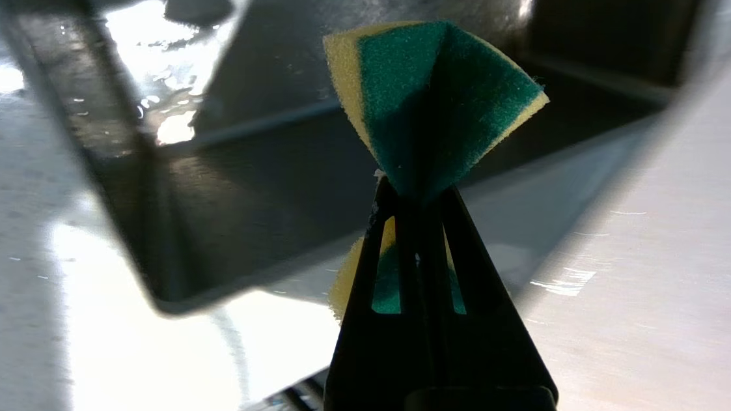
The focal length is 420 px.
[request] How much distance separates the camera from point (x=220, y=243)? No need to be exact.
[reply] 28 cm
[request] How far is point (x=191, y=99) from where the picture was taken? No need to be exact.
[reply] 38 cm
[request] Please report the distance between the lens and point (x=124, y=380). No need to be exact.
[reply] 24 cm
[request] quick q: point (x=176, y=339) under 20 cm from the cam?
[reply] no
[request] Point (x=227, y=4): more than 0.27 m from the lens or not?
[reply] yes
